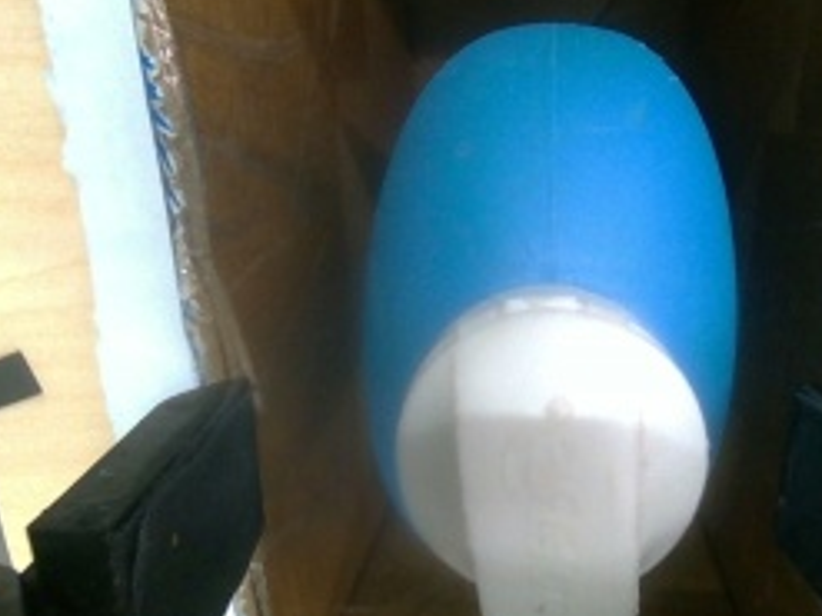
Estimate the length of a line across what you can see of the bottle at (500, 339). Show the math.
Real size ~ 4.9 cm
Endpoints: (364, 339), (733, 339)
Size in pixels = 733 - 364 = 369 px
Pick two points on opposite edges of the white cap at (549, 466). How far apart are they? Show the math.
Real size ~ 3.1 cm
Endpoints: (451, 565), (663, 353)
Size in pixels = sqrt((663 - 451)**2 + (565 - 353)**2) = 300 px
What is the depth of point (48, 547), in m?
0.06
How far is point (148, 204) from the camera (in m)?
0.27
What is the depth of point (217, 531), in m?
0.08
